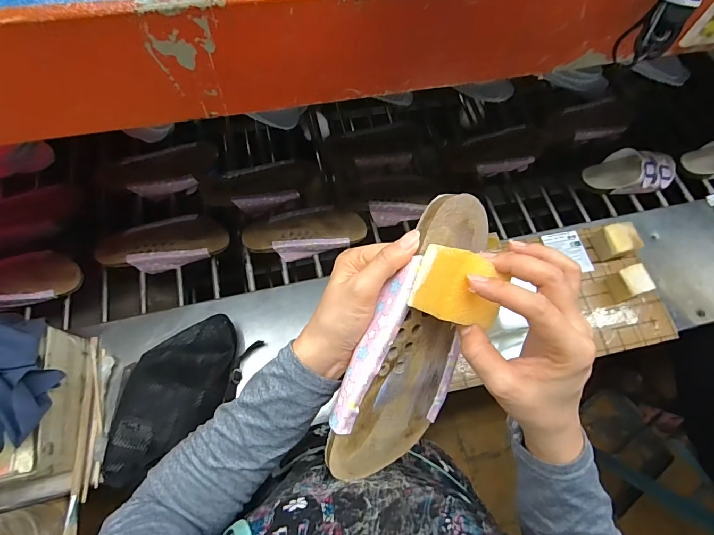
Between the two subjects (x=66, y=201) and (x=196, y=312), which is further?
(x=66, y=201)

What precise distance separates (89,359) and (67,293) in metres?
0.141

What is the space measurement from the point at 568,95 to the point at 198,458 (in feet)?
3.811

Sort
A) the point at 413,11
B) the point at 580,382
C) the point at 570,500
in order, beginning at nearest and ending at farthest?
the point at 580,382 < the point at 570,500 < the point at 413,11

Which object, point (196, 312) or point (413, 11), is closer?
point (413, 11)

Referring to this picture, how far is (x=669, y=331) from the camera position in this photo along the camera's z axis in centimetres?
68.5

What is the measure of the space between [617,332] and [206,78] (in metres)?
0.729

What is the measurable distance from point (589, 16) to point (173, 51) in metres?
0.353

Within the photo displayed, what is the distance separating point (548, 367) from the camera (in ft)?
0.785

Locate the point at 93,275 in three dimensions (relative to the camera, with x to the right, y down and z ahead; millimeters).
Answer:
(-525, 16, 770)

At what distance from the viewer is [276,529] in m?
0.226

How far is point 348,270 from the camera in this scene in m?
0.295

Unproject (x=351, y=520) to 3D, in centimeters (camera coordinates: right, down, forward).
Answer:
(-0.3, 14.7, 22.4)

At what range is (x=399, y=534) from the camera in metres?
0.233

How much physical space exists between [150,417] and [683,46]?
2.514 ft

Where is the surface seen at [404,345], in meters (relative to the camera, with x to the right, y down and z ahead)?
(0.035, 0.058, 0.285)

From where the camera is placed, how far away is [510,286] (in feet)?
0.752

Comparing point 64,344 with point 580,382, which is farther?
point 64,344

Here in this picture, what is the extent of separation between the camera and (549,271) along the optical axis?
0.792 feet

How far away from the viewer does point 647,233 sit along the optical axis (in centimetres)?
79.3

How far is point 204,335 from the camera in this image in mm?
582

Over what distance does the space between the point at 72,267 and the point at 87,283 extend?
91mm

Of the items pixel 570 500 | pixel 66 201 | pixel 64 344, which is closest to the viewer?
pixel 570 500
